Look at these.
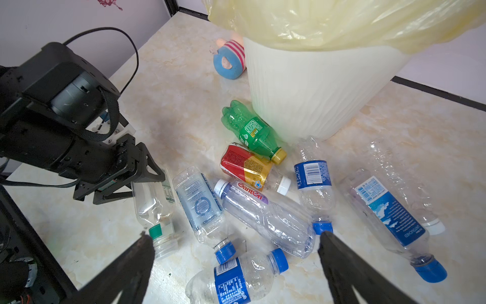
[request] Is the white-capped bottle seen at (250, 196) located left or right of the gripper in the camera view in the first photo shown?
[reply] right
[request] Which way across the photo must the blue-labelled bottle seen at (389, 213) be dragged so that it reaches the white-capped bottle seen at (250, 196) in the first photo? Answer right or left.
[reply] left
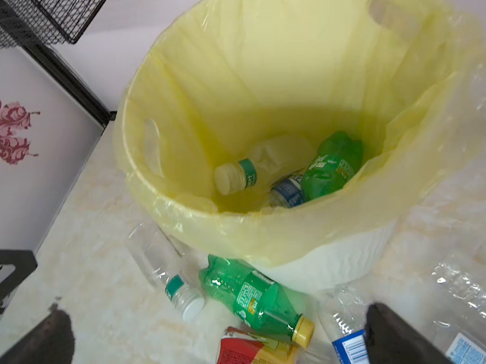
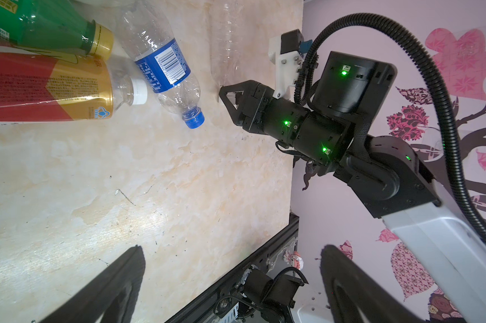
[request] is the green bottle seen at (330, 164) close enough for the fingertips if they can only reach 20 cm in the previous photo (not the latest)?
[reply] nope
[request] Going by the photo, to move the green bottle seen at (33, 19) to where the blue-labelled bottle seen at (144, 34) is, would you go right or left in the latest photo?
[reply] right
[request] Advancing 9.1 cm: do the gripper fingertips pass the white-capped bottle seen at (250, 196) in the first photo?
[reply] nope
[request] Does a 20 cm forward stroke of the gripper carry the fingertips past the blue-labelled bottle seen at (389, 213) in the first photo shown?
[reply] yep
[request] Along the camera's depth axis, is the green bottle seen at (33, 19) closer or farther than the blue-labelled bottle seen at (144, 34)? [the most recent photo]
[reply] closer
